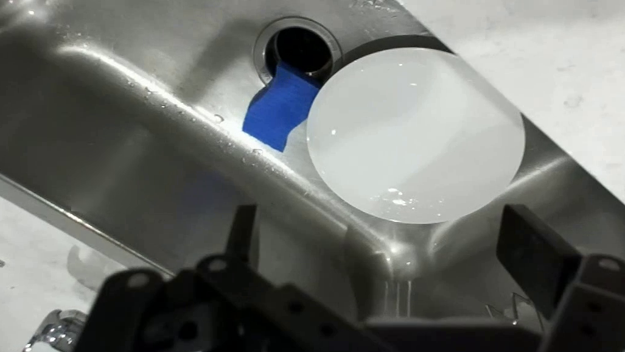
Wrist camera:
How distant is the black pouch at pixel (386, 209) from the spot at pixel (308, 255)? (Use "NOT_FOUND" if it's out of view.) NOT_FOUND
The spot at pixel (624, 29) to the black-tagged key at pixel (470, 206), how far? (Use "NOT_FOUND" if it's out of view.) NOT_FOUND
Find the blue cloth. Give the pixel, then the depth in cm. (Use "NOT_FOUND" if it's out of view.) (281, 106), 59.2 centimeters
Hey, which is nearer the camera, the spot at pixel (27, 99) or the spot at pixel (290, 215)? The spot at pixel (27, 99)
